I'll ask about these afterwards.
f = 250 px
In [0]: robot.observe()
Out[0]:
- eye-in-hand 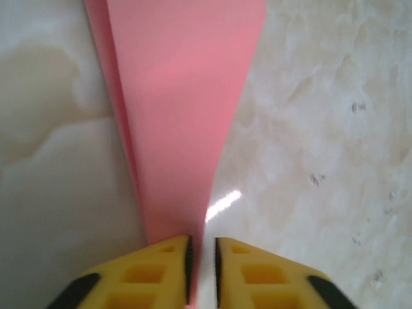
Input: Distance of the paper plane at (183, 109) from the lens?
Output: 9.0 centimeters
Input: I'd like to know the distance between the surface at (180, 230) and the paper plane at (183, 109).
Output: 4.3 centimeters
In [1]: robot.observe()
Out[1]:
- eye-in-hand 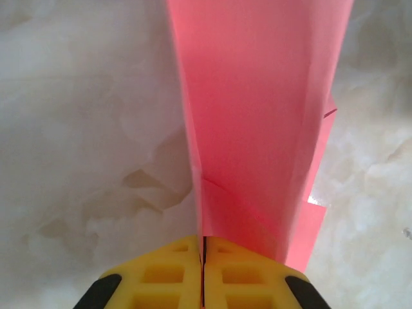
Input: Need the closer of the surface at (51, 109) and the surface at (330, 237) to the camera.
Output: the surface at (51, 109)
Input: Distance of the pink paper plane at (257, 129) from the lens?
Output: 10.9 centimeters
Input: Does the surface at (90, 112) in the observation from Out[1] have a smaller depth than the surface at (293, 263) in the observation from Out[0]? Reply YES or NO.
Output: NO
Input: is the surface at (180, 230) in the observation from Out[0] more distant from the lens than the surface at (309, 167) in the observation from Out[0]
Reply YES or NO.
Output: NO
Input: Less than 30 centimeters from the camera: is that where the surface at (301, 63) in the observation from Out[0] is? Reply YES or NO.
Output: YES
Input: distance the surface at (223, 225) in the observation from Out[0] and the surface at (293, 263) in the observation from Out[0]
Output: 3.8 centimeters
